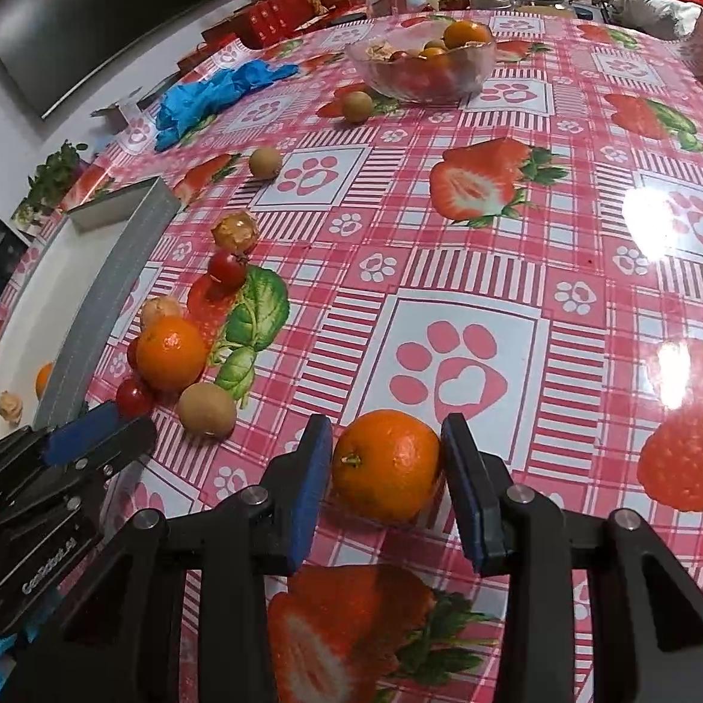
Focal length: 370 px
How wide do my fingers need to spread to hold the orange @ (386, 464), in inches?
Roughly 1.3 in.
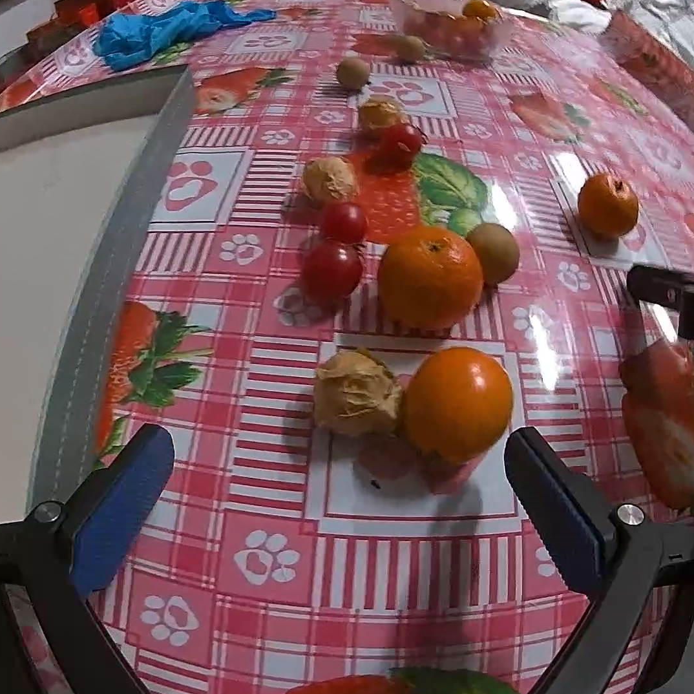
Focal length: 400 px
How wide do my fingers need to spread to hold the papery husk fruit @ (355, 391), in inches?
Roughly 1.1 in.
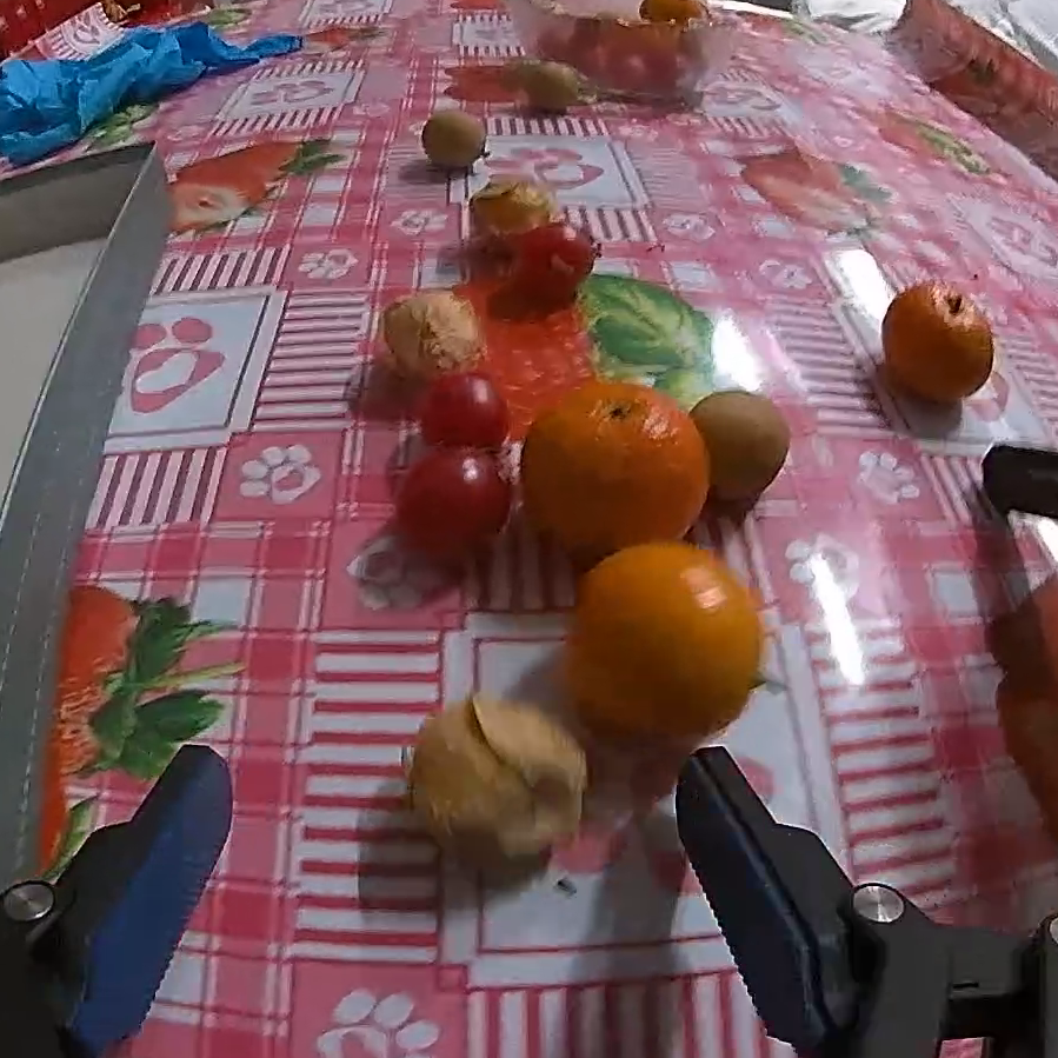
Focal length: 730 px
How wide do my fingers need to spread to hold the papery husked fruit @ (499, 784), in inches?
Roughly 1.1 in.
